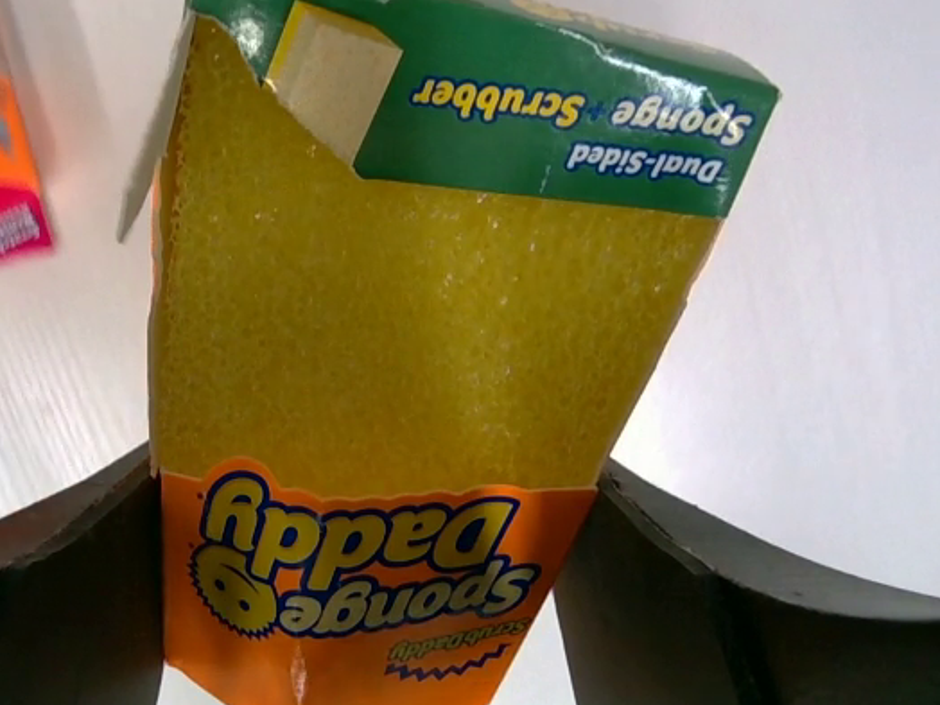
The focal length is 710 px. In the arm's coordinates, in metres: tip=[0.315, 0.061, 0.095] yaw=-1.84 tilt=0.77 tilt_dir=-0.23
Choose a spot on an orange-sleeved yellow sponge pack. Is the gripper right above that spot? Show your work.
Orange-sleeved yellow sponge pack: at (445, 194)
Spot straight below the gripper: (366, 438)
Offset right in the picture ≈ 0.012 m
Offset up in the picture ≈ 0.044 m
Picture right, in the arm's axes = (cos(yaw), sin(yaw)) = (cos(-1.84), sin(-1.84)) = (-0.266, -0.964)
Picture up, in the arm's axes = (-sin(yaw), cos(yaw)) = (0.964, -0.266)
Move = offset right × picture right + offset up × picture up = 0.012 × (-0.266, -0.964) + 0.044 × (0.964, -0.266) = (0.039, -0.023) m
New position = tip + move = (0.315, 0.061) + (0.039, -0.023) = (0.354, 0.038) m
Length of the move = √(0.039² + (-0.023)²) = 0.045 m
Lined up (within 0.02 m)? 0.045 ≥ 0.02, so no
